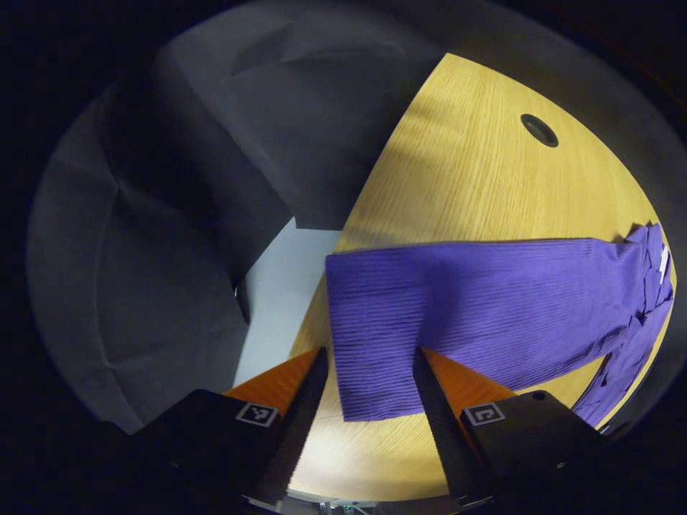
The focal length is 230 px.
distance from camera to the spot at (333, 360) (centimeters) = 13.0
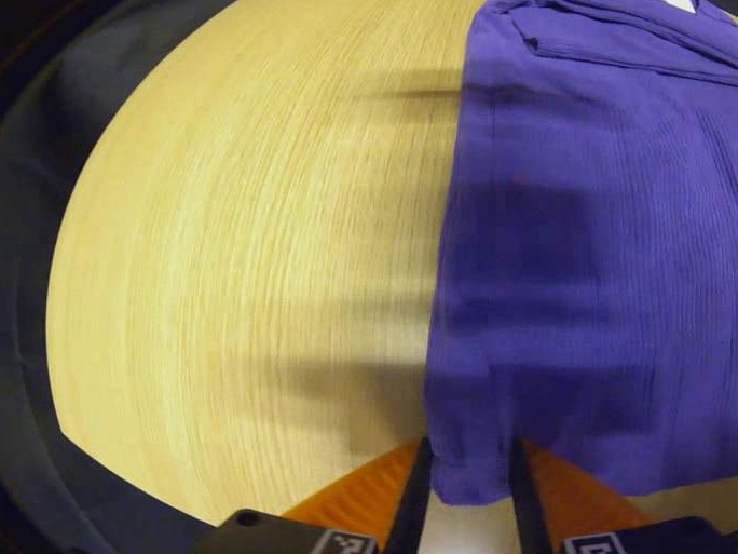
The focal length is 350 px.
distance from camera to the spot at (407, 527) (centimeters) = 7.4
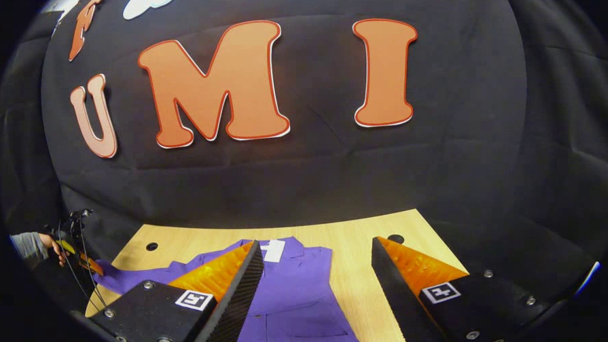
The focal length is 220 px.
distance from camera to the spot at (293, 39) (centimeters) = 37.9
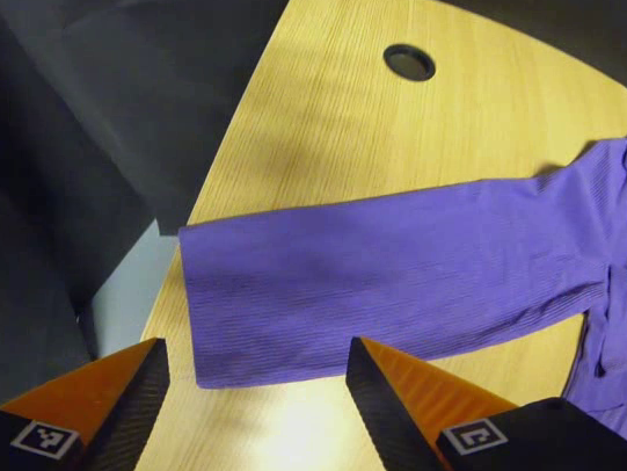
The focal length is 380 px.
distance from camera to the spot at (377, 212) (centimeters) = 26.3
